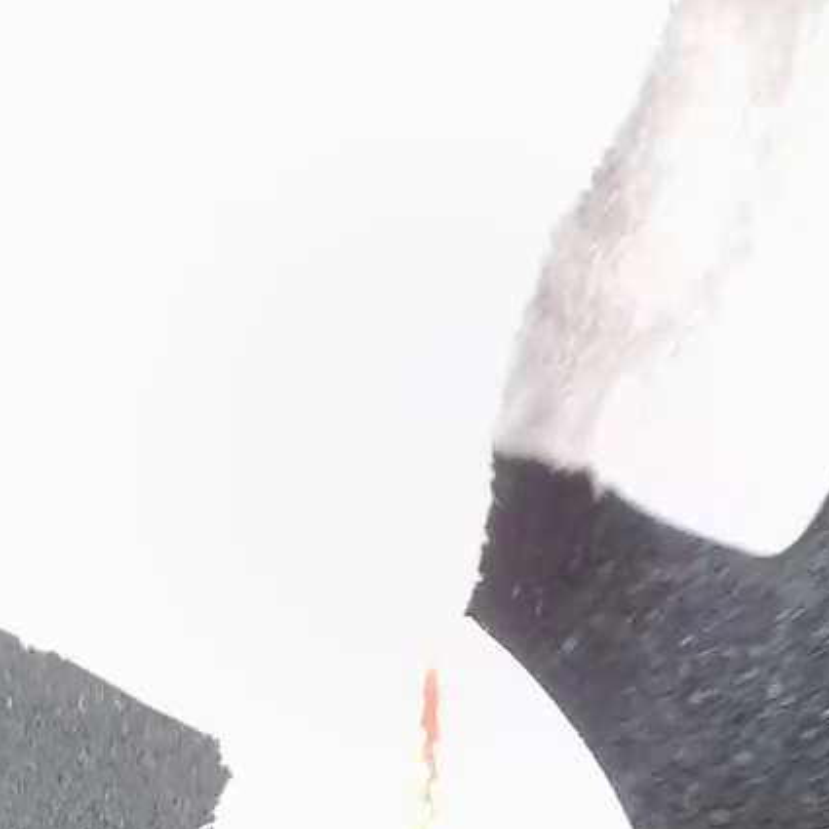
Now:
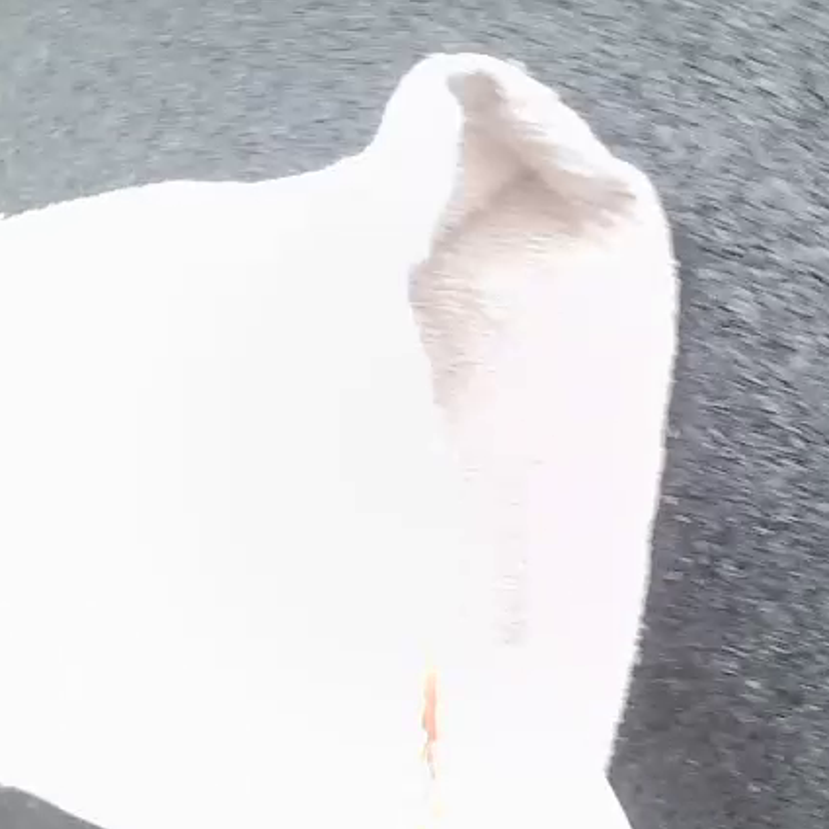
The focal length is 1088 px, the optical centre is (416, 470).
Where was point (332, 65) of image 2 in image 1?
out of view
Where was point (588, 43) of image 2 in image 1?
out of view
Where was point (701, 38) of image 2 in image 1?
out of view
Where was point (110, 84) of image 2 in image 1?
out of view
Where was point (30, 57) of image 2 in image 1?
out of view
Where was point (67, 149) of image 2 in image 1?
out of view
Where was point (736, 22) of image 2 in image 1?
out of view
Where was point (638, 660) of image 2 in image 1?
out of view
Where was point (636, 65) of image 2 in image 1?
out of view
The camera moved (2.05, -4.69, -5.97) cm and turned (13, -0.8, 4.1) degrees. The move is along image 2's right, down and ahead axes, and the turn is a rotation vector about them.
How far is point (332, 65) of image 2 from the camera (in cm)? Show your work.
Same point in image 1: out of view, so can't triangulate
Depth ≈ 20.8 cm
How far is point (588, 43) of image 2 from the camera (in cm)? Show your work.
Same point in image 1: out of view, so can't triangulate
Depth ≈ 17.5 cm
